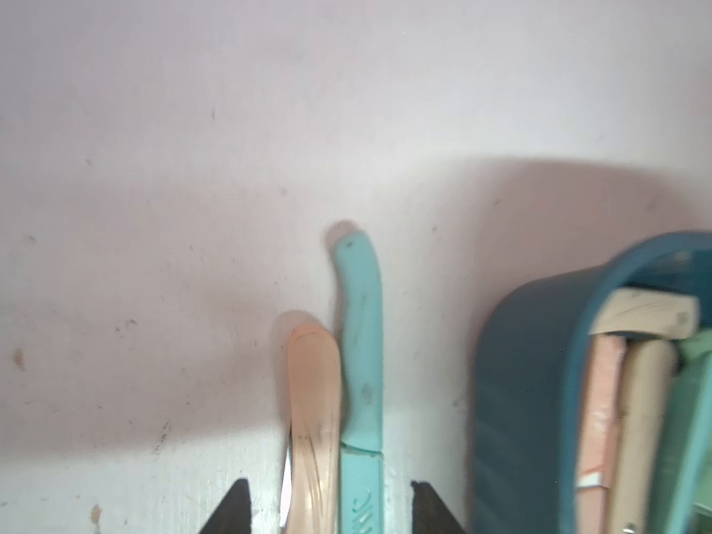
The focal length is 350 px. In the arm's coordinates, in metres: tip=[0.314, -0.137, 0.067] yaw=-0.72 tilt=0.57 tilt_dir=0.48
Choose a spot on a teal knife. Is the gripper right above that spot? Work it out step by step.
Teal knife: pixel (362, 505)
Spot straight below the gripper: (301, 445)
Gap right in the image ≈ 0.027 m
Gap up in the image ≈ -0.026 m
Image right, in the arm's axes = (cos(yaw), sin(yaw)) = (cos(-0.72), sin(-0.72)) = (0.752, -0.659)
Image up, in the arm's axes = (-sin(yaw), cos(yaw)) = (0.659, 0.752)
Move = gap right × image right + gap up × image up = 0.027 × (0.752, -0.659) + (-0.026) × (0.659, 0.752) = (0.003, -0.037) m
Goal = tip + move = (0.314, -0.137) + (0.003, -0.037) = (0.317, -0.174) m
Length of the move = √(0.003² + (-0.037)²) = 0.037 m
Lined up (within 0.02 m)? 0.037 ≥ 0.02, so no
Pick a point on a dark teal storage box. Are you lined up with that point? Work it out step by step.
Dark teal storage box: pixel (520, 446)
Spot straight below the gripper: (301, 445)
Gap right in the image ≈ 0.071 m
Gap up in the image ≈ 0.005 m
Image right, in the arm's axes = (cos(yaw), sin(yaw)) = (cos(-0.72), sin(-0.72)) = (0.752, -0.659)
Image up, in the arm's axes = (-sin(yaw), cos(yaw)) = (0.659, 0.752)
Move = gap right × image right + gap up × image up = 0.071 × (0.752, -0.659) + 0.005 × (0.659, 0.752) = (0.057, -0.043) m
Goal = tip + move = (0.314, -0.137) + (0.057, -0.043) = (0.371, -0.180) m
Length of the move = √(0.057² + (-0.043)²) = 0.071 m
Lined up (within 0.02 m)? 0.071 ≥ 0.02, so no
